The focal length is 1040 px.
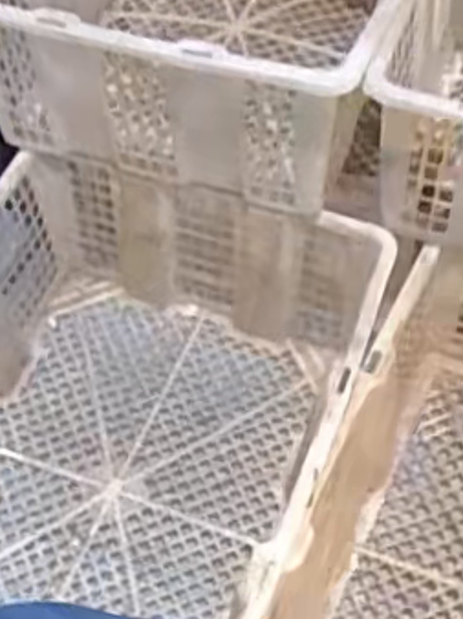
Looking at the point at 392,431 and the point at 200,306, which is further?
the point at 200,306

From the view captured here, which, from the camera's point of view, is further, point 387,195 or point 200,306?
point 200,306

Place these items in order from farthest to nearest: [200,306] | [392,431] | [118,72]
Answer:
[200,306]
[392,431]
[118,72]

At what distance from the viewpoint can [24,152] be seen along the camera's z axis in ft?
2.952

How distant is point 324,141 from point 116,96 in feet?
0.554

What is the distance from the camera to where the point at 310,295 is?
943 millimetres

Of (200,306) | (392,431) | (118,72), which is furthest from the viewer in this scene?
(200,306)

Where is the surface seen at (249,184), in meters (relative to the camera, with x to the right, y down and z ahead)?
(0.015, -0.103, 0.851)

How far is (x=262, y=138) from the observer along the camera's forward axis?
0.807 m

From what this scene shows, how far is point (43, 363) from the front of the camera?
965mm

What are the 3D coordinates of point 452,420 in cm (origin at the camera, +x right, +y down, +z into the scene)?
(19.6, 9.8, 92.5)

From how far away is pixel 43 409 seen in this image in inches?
37.02

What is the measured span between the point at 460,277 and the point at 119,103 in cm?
31.8

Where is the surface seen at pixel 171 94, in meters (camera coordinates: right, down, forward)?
(-0.047, -0.166, 0.799)

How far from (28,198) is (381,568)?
442mm

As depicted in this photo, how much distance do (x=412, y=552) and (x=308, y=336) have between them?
221 millimetres

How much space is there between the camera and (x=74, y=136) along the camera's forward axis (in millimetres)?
884

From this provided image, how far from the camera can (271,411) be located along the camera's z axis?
0.934 m

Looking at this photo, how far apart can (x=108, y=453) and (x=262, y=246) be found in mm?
227

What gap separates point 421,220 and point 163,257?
0.245 metres

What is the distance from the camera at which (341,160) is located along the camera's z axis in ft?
2.824

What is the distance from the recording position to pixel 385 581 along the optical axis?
0.851 m
